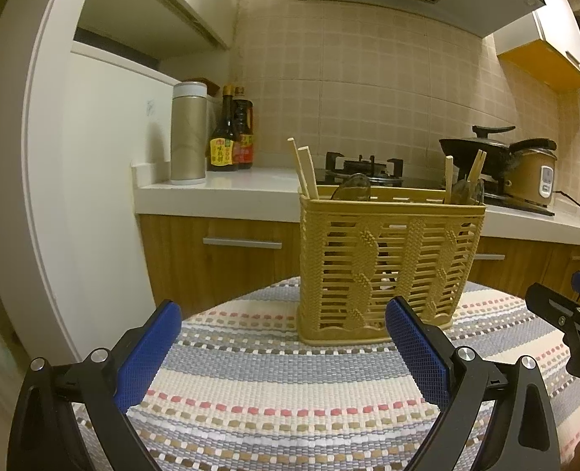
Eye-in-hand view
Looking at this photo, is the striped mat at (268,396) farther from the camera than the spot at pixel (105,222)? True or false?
false
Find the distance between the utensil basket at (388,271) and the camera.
The depth is 21.0 centimetres.
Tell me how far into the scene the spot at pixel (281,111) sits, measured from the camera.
Its depth is about 90.2 centimetres.
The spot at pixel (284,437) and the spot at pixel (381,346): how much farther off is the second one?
About 8.9 centimetres.
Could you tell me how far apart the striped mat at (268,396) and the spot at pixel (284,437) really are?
~4.2 centimetres
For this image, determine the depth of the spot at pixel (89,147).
Close to 29.1 centimetres.
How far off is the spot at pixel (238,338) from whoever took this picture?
About 24.6 centimetres.
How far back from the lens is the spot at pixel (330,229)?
Looks like 19.7 centimetres.
